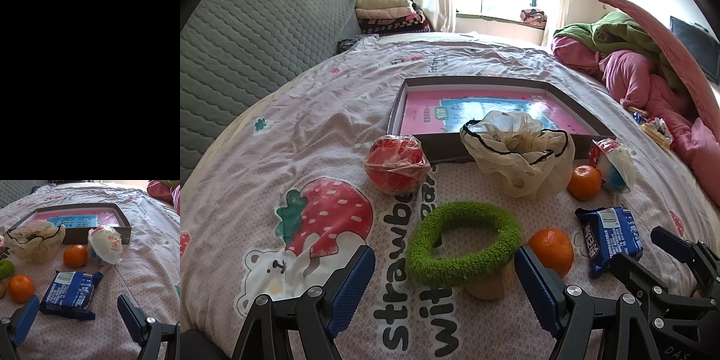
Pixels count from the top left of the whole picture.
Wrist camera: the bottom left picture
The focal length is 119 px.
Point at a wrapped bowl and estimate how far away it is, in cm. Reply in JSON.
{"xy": [106, 247], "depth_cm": 14.9}
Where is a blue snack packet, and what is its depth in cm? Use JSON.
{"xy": [72, 294], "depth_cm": 12.6}
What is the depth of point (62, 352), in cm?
9.5
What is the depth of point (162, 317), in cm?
10.7
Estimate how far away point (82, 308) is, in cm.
11.3
